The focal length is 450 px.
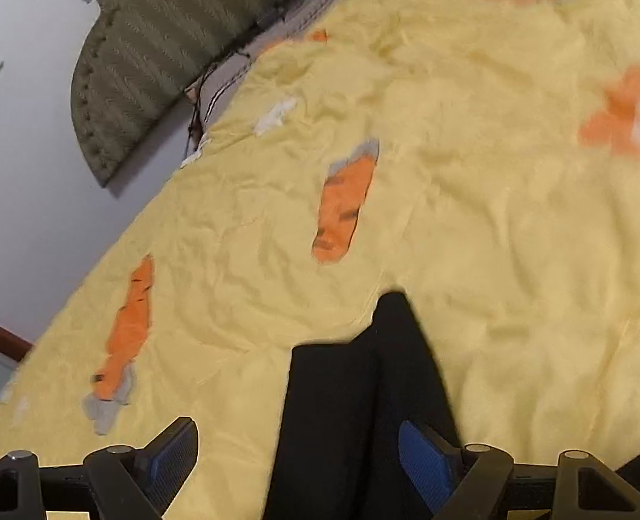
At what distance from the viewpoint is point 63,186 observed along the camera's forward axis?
1.20 metres

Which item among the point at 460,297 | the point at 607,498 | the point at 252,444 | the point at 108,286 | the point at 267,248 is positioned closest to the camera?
the point at 607,498

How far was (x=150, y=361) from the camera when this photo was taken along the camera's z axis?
31.9cm

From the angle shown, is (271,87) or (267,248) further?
(271,87)

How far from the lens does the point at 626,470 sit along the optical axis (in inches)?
3.80

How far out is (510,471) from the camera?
84mm

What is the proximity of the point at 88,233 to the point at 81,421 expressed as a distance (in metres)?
1.10

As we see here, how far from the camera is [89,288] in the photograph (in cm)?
57.0

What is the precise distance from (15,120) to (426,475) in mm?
1384

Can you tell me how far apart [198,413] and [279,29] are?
2.940 ft

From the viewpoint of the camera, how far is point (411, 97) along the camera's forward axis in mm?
290

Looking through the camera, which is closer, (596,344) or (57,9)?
(596,344)

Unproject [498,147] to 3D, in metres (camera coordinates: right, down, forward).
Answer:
(0.089, -0.059, 0.212)

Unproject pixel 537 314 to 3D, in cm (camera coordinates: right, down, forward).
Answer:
(7.7, 1.7, 14.7)

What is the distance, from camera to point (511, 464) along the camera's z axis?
0.283 ft

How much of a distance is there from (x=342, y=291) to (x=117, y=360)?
244 millimetres

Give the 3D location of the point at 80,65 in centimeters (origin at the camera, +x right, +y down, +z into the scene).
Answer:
(-61.7, -54.0, 100.6)

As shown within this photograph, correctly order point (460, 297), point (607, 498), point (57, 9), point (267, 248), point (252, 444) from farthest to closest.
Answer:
point (57, 9), point (267, 248), point (252, 444), point (460, 297), point (607, 498)

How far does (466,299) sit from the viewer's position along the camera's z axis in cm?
17.2

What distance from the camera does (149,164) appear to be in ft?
4.06

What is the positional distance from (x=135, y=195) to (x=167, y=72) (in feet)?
1.27

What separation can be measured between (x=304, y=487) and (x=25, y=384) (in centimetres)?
61.0

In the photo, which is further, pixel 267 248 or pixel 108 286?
pixel 108 286
